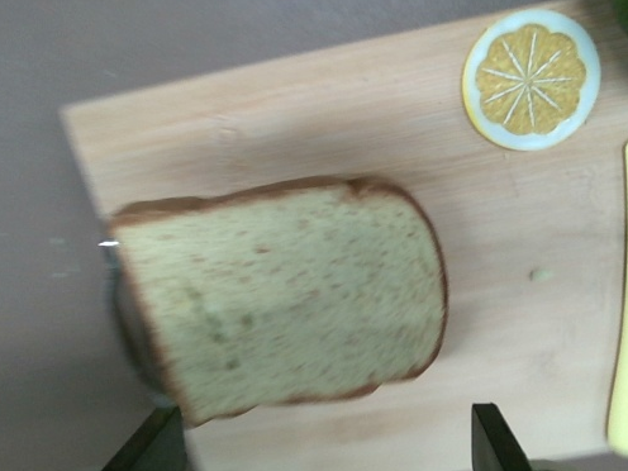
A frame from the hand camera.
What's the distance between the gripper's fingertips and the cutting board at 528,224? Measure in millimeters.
132 millimeters

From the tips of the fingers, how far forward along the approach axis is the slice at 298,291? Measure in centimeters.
7.1 centimeters

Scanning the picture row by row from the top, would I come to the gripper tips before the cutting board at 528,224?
no

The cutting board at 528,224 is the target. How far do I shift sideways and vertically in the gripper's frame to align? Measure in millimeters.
92 millimeters right, 55 millimeters up

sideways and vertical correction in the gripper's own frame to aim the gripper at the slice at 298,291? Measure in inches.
0.7 inches left, 1.0 inches up

